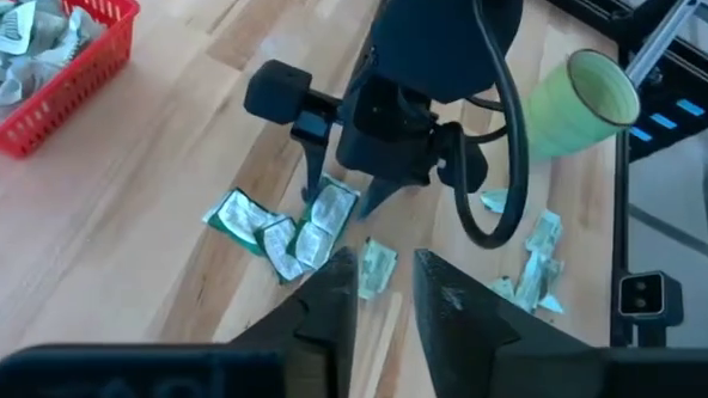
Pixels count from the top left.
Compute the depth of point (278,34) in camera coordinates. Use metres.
Around 0.401 m.
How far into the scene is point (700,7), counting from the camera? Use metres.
0.562 m or so.
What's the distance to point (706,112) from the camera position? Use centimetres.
Its depth is about 70.0 cm.
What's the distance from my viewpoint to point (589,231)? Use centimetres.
Estimated at 43.7 cm.
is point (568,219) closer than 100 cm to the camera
Yes
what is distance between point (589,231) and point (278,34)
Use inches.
Best guess: 16.0 in.
